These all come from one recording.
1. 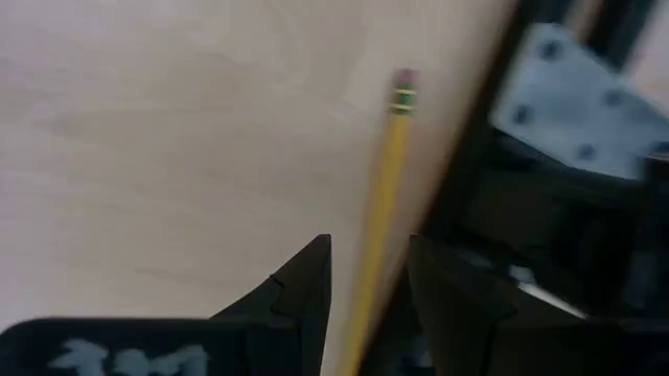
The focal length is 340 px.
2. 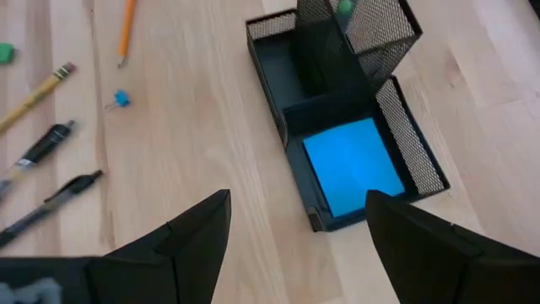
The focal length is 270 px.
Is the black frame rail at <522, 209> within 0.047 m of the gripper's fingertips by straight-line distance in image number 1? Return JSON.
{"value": false}
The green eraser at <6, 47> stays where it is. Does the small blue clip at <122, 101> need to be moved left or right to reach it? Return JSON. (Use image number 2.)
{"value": "left"}
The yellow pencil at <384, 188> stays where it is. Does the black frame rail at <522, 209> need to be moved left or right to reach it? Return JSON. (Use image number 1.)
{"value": "left"}
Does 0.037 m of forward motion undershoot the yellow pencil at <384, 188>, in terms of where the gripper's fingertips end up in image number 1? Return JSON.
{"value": true}
